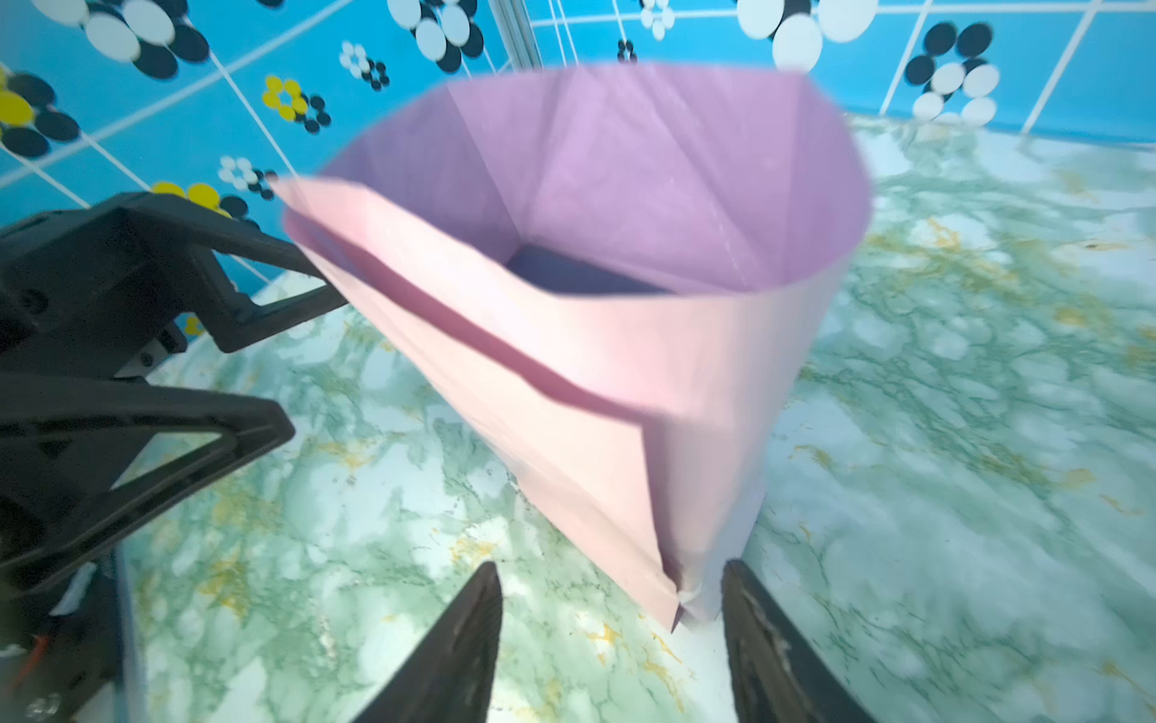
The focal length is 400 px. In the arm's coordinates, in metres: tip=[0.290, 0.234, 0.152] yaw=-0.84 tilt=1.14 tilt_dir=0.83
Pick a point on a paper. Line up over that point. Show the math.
Paper: pixel (680, 182)
Going straight down, the gripper lands at: (669, 637)
Offset right in the image ≈ 0.031 m
Offset up in the image ≈ 0.105 m
Image right, in the arm's axes = (cos(yaw), sin(yaw)) = (cos(-0.84), sin(-0.84)) = (0.667, -0.745)
Image up, in the arm's axes = (-sin(yaw), cos(yaw)) = (0.745, 0.667)
Move = offset right × image right + offset up × image up = 0.031 × (0.667, -0.745) + 0.105 × (0.745, 0.667) = (0.099, 0.047) m
Goal = tip + move = (0.290, 0.234) + (0.099, 0.047) = (0.389, 0.281) m
Distance to move = √(0.099² + 0.047²) = 0.110 m
Lined up to begin with (within 0.02 m)? 0.110 ≥ 0.02, so no
